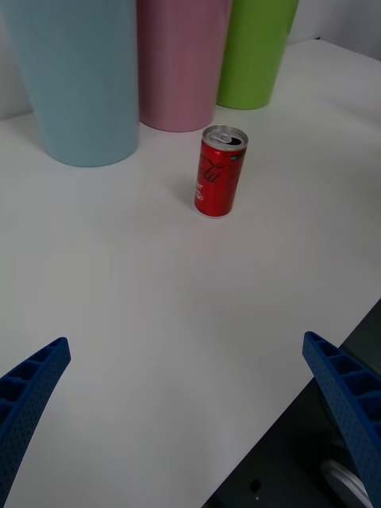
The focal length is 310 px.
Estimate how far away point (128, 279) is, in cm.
33.6
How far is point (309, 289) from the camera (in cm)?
34.7
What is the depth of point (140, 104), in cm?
53.4
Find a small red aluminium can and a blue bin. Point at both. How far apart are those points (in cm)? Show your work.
Small red aluminium can: at (222, 154), depth ~ 33.8 cm
Blue bin: at (79, 76), depth ~ 37.1 cm
Offset across the image ~ 19.8 cm
Depth offset = 37.1 - 33.8 = 3.3 cm
Distance = sqrt(offset across the image**2 + depth offset**2) = sqrt(19.8**2 + 3.3**2) = 20.1 cm
